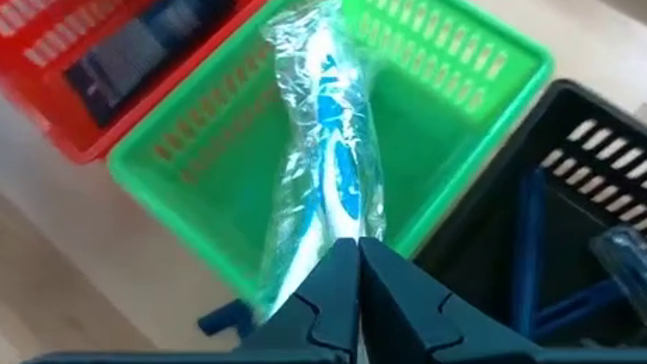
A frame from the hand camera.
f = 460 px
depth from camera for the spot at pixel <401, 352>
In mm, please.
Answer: roughly 71mm
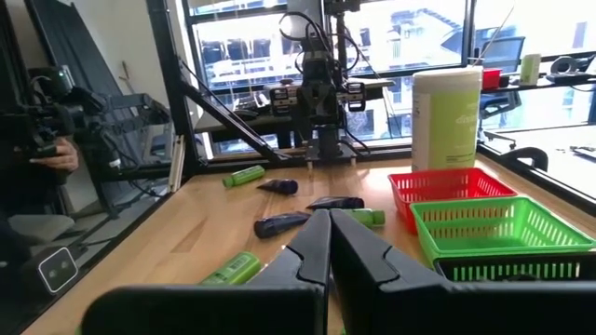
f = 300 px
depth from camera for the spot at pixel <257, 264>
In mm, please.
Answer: roughly 371mm
